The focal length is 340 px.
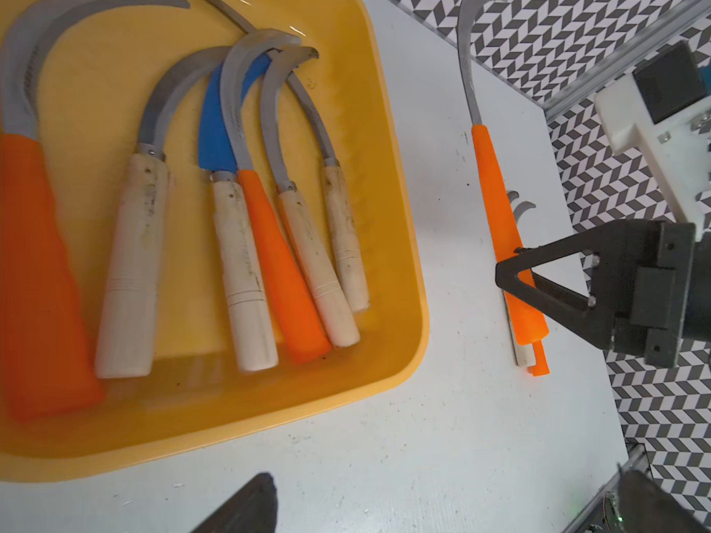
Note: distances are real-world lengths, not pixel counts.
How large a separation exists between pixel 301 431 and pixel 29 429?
0.479 ft

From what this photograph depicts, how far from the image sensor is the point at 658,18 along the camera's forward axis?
0.551 meters

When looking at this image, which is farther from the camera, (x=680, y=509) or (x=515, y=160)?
(x=515, y=160)

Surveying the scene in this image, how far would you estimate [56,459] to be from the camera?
0.157m

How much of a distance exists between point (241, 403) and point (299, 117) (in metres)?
0.241

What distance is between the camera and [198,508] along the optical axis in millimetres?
231

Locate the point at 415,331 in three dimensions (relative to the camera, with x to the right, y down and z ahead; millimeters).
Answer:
(49, 48, 264)

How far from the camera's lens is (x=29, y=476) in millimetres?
152

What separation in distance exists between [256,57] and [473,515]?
45.8cm

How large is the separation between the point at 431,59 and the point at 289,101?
275 millimetres

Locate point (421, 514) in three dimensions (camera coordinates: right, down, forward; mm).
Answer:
(62, 215, 306)

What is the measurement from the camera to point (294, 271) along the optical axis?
284 millimetres

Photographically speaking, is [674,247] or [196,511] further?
[196,511]

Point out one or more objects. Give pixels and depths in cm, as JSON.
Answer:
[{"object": "yellow storage box", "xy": [386, 134], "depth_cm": 30.3}]

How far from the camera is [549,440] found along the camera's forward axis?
429 mm

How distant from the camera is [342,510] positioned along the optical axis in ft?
0.898

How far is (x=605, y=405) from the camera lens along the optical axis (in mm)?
543

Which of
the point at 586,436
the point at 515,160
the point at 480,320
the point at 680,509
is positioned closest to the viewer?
the point at 680,509
